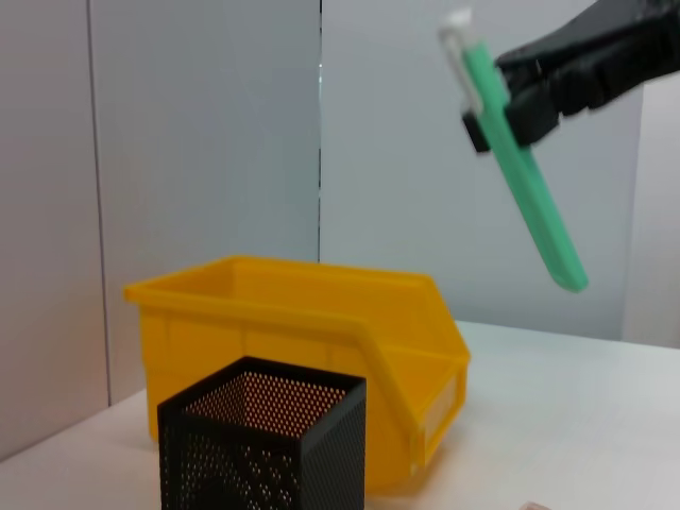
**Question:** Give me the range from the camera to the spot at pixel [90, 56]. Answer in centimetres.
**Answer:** about 50.8 cm

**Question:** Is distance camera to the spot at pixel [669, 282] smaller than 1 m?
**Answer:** no

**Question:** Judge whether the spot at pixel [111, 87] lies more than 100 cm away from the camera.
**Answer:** no

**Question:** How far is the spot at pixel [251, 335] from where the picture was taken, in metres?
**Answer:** about 0.418 m

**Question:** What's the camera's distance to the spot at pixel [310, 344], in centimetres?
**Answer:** about 40.0 cm

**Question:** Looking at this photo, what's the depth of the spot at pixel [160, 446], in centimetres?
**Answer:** about 28.6 cm

